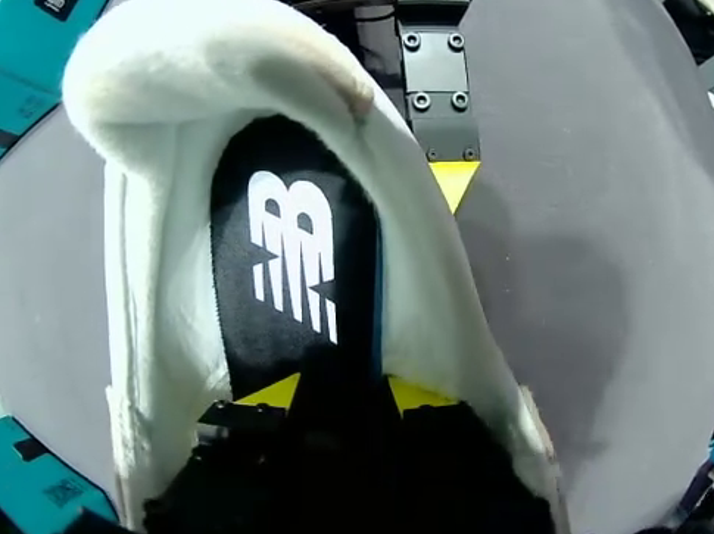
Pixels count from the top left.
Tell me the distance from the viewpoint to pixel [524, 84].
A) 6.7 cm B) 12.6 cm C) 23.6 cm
B)
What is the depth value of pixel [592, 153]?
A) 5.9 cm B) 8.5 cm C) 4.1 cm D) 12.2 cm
D)
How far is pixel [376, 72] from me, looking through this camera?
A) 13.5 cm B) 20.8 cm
A)
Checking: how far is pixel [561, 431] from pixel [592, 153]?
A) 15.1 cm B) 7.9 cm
A)
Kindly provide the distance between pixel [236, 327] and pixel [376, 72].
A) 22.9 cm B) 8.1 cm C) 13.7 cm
C)
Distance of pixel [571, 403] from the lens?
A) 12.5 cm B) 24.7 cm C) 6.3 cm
A)
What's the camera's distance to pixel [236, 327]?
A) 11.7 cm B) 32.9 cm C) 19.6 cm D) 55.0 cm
A)
